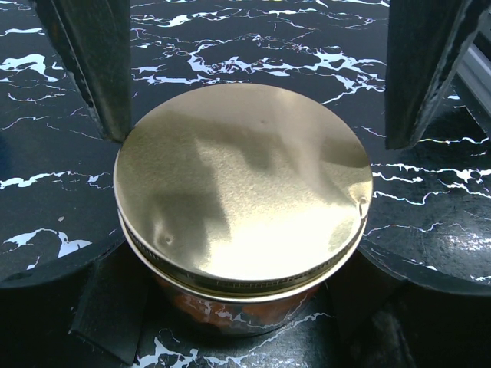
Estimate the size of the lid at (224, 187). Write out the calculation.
Actual size ~ 7.5 cm
Endpoints: (114, 187), (371, 187)
Size in pixels = 371 - 114 = 257 px
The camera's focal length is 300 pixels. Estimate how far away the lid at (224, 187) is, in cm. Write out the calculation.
Distance from the camera = focal length * actual size / size in pixels = 300 * 7.5 / 257 = 8.8 cm
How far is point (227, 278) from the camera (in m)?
0.072
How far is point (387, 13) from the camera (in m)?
0.321
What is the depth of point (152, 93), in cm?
22.1
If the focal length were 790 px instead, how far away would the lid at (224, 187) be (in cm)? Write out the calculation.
Distance from the camera = focal length * actual size / size in pixels = 790 * 7.5 / 257 = 23.1 cm
